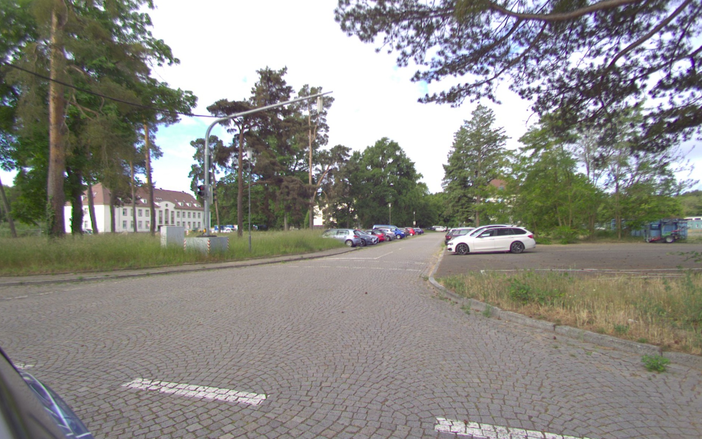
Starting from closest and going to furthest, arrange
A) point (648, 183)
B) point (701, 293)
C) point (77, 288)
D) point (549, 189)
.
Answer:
point (701, 293) → point (77, 288) → point (648, 183) → point (549, 189)

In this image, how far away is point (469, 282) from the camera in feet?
29.7

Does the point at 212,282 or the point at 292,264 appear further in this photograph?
the point at 292,264

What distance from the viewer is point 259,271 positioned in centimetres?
1389

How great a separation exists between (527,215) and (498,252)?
800cm

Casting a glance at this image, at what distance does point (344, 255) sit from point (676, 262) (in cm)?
1590

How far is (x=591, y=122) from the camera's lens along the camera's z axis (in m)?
13.3

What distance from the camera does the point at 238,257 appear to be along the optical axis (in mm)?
17615

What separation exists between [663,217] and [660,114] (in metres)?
18.0

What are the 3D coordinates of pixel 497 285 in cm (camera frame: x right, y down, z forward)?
(306, 133, 779)

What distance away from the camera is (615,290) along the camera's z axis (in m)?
7.22

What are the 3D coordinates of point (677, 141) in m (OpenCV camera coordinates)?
(10.92, -2.53, 12.52)

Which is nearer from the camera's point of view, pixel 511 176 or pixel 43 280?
pixel 43 280

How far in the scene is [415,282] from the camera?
1080 centimetres

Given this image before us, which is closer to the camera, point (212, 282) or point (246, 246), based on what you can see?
point (212, 282)

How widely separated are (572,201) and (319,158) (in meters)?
57.2

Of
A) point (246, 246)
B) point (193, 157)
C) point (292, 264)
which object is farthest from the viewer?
point (193, 157)

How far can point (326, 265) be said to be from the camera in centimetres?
1614

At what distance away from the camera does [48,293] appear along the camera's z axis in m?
9.40

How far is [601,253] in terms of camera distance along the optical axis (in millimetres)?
18063

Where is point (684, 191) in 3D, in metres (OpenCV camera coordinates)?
(22.14, -1.79, 24.87)

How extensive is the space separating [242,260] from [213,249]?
60.4 inches

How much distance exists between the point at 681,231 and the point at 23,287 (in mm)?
35996
